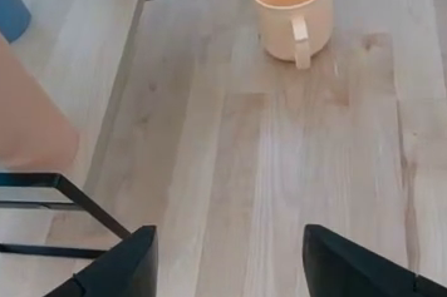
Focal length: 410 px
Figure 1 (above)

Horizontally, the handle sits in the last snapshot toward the right.
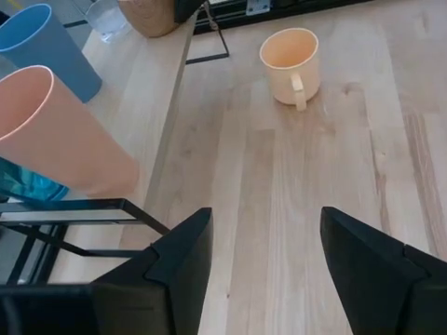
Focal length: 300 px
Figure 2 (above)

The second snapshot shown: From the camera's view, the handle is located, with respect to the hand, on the right.
